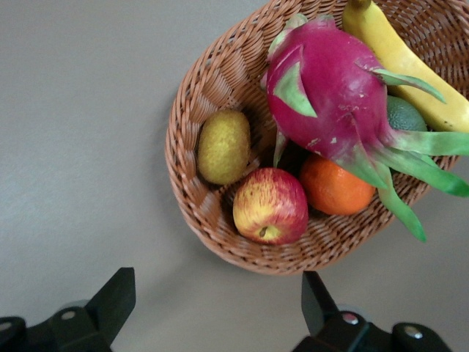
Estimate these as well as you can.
Operator: how far is the red apple from the camera along each axis (x right, y down, z forward)? give three numbers in cm.
Robot: [2.9, 2.4, 24.7]
Operator: so where's the yellow banana relative to the camera? x, y, z please, in cm, axes x right, y down, z forward.
Robot: [17.6, -11.5, 28.5]
